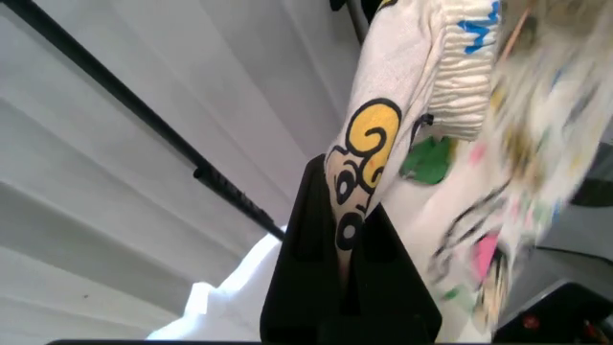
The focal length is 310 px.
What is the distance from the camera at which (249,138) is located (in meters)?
0.913

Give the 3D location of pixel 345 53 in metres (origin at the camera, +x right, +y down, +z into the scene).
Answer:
(0.109, -0.329, 0.851)

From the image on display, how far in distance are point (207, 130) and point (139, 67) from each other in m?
0.232

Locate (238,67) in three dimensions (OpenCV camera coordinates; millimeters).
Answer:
(-162, -258, 758)

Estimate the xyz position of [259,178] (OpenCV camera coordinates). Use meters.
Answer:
(-0.157, 0.018, 1.058)

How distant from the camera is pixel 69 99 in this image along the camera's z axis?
0.674 metres

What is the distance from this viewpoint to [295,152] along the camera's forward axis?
3.288 feet

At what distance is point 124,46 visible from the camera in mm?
647

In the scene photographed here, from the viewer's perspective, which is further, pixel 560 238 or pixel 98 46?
pixel 560 238

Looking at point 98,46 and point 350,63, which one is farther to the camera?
point 350,63

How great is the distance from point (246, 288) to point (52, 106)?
839mm

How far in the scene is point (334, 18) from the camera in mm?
776

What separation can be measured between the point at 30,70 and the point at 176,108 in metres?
0.285

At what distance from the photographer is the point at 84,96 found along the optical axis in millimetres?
686

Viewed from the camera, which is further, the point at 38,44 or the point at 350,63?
the point at 350,63

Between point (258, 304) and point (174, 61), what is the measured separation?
85.9cm

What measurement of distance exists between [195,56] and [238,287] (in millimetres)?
854

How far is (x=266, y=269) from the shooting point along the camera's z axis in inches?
46.60

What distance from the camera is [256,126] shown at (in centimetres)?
88.7

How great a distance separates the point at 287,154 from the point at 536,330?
29.65 inches

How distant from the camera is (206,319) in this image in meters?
1.162
